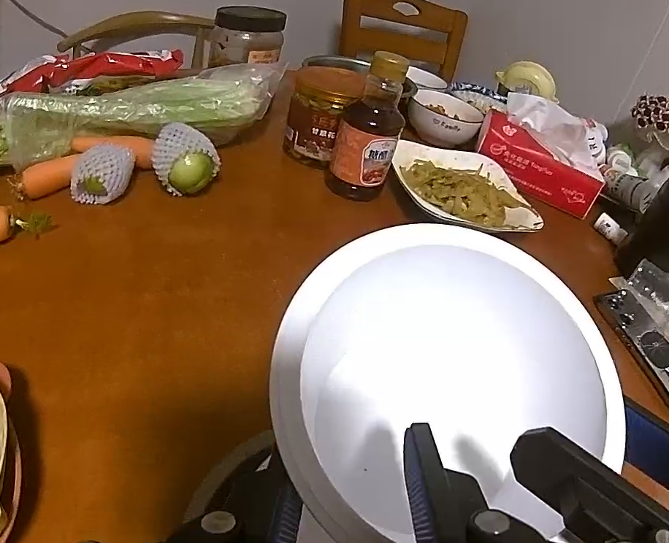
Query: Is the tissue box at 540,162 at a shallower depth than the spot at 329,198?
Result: No
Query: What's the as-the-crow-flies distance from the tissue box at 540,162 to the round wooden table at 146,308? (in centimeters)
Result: Around 49.3 cm, point to point.
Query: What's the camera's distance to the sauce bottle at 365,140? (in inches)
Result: Roughly 16.2 in.
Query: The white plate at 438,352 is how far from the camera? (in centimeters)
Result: I'd estimate 15.6 cm.
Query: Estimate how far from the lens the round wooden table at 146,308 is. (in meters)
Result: About 0.303 m.
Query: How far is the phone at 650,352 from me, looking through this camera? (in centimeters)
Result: About 37.3 cm from the camera.
